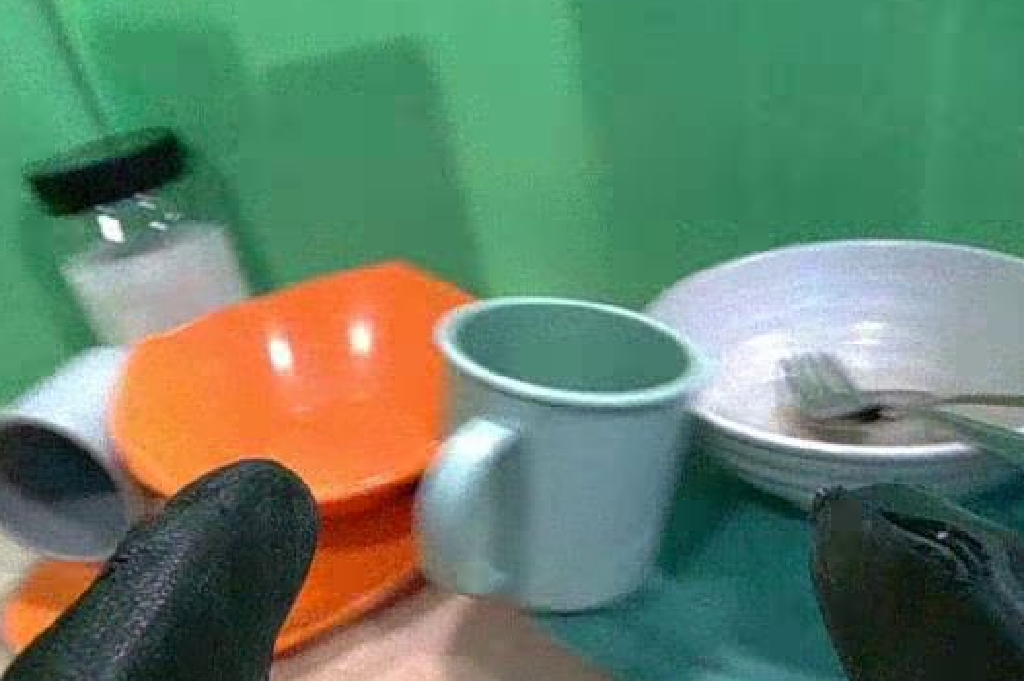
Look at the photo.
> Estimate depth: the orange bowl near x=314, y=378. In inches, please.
It's about 15.9 inches away.
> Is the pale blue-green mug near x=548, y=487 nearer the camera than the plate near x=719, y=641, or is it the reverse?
It looks like the pale blue-green mug is nearer.
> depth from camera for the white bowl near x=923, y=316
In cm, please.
31.2 centimeters from the camera.
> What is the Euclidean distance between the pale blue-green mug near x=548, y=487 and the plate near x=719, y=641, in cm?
roughly 8.9 centimeters
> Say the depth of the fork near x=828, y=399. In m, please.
Roughly 0.320 meters.
